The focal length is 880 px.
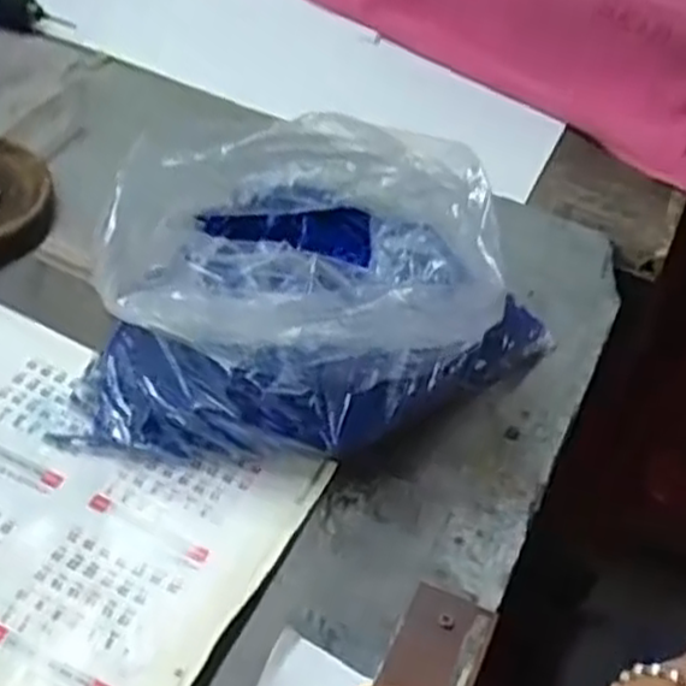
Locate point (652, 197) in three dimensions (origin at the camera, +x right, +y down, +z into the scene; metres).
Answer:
(0.222, -0.104, 0.629)

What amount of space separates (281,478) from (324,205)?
162 millimetres

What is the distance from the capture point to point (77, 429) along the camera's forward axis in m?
0.43

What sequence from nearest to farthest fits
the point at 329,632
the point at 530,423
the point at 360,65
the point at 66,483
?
the point at 329,632
the point at 66,483
the point at 530,423
the point at 360,65

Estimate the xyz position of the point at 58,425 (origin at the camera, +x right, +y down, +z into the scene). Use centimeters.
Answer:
(-14.2, 4.1, 43.7)

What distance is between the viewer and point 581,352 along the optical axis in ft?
1.61

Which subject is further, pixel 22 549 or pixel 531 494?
pixel 531 494

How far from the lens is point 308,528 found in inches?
15.96

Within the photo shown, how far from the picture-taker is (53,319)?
0.49 meters

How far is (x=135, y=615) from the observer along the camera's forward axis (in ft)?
1.22

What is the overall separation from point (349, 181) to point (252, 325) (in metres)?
0.14

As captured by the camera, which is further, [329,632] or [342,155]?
[342,155]

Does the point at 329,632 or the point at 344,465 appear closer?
the point at 329,632

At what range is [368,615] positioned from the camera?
0.38 m

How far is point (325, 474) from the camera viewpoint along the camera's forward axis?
428 mm

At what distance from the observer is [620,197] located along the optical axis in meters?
0.61

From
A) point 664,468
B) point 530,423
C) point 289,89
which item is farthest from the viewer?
point 664,468

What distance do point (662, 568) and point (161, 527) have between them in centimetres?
82.2

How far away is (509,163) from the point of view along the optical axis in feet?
2.38

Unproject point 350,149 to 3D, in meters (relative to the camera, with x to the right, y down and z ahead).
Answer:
(0.004, -0.106, 0.484)

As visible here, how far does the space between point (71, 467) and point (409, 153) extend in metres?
0.24

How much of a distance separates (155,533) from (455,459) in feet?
0.49
